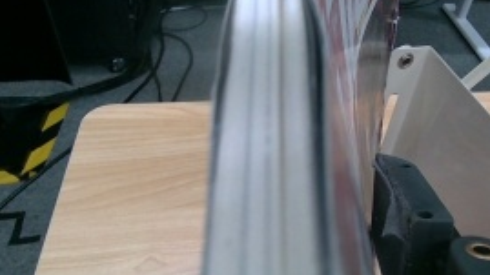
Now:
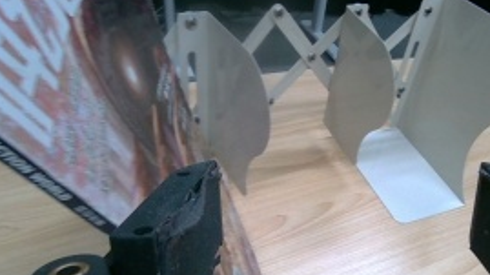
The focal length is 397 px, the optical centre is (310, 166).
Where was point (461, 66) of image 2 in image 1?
out of view
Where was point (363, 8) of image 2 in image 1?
out of view
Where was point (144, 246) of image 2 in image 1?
on the gripper
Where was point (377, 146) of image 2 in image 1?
out of view
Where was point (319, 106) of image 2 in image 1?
out of view
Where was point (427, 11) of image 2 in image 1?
out of view
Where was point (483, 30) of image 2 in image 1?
out of view
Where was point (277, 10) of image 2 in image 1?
out of view
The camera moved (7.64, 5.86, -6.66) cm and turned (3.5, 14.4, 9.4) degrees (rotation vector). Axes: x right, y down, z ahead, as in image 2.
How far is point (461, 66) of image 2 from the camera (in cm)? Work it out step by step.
Match in image 1: out of view, so can't triangulate
Depth by eye ≈ 38.4 cm
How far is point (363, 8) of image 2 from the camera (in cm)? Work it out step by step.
Match in image 1: out of view, so can't triangulate
Depth by eye ≈ 36.4 cm
